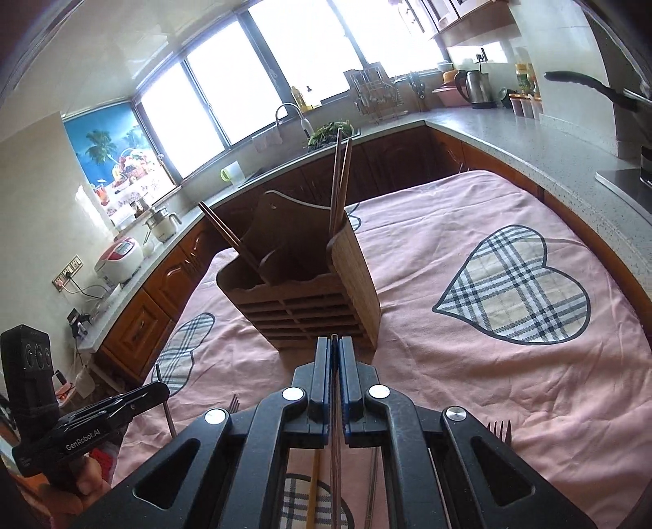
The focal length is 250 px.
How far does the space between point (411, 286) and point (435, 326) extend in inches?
2.96

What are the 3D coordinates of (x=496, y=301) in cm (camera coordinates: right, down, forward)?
(18.7, 2.5, 24.0)

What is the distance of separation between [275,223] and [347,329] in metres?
0.137

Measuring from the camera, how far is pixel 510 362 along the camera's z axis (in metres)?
0.181

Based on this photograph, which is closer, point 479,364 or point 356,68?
point 479,364

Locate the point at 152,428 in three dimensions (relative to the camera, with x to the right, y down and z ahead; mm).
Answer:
(-298, 249, 283)

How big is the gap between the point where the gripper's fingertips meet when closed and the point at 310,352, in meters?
0.184

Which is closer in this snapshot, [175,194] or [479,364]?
[479,364]

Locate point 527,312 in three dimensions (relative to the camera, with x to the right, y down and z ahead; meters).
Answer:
(0.210, 0.035, 0.207)

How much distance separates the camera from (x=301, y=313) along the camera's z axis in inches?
10.09

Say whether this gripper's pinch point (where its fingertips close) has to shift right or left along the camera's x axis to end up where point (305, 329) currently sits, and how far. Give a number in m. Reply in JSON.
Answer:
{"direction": "left", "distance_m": 0.030}

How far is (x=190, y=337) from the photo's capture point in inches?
17.41

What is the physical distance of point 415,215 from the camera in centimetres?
44.9

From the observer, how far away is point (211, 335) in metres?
0.417

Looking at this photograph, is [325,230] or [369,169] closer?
[325,230]

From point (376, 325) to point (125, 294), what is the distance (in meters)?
1.156

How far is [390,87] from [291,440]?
1.720 meters

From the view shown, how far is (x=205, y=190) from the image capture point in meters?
1.956

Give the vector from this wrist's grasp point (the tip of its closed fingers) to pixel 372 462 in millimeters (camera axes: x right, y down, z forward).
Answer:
(35, 124, 45)

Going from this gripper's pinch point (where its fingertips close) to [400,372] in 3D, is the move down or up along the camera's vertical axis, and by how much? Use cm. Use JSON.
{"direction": "down", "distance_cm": 5.8}

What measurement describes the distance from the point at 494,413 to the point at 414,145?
4.153 ft

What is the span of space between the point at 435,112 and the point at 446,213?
115.7cm

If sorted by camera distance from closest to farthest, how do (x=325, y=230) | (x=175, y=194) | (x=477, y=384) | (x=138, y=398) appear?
(x=138, y=398)
(x=477, y=384)
(x=325, y=230)
(x=175, y=194)

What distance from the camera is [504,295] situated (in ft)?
0.782

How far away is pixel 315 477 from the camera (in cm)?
17.8

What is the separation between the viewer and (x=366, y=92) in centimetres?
122.7

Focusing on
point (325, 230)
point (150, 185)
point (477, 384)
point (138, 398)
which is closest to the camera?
point (138, 398)
